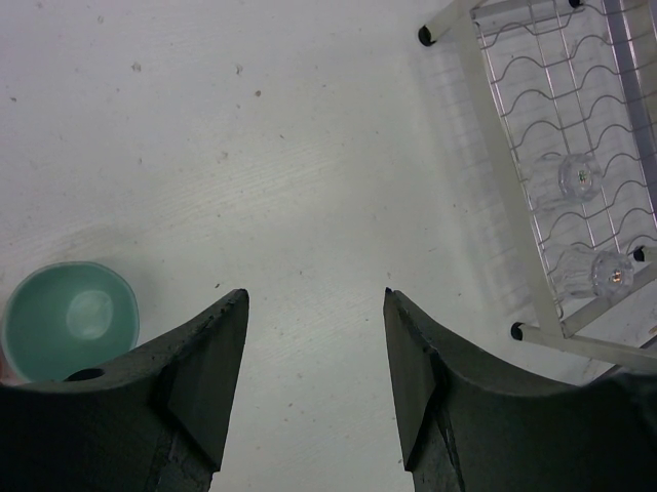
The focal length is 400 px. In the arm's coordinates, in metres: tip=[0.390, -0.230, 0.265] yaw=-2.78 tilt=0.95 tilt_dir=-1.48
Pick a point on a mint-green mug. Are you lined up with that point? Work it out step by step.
Mint-green mug: pixel (72, 315)
Going straight down, the gripper lands at: (228, 289)
Offset right in the picture ≈ -0.127 m
Offset up in the picture ≈ -0.020 m
Picture right, in the arm's axes = (cos(yaw), sin(yaw)) = (cos(-2.78), sin(-2.78)) = (-0.935, -0.354)
Picture up, in the arm's axes = (-sin(yaw), cos(yaw)) = (0.354, -0.935)
Move = offset right × picture right + offset up × picture up = -0.127 × (-0.935, -0.354) + (-0.020) × (0.354, -0.935) = (0.112, 0.064) m
Goal = tip + move = (0.390, -0.230) + (0.112, 0.064) = (0.502, -0.166) m
Length of the move = √(0.112² + 0.064²) = 0.129 m
Lined up (within 0.02 m)? 0.129 ≥ 0.02, so no
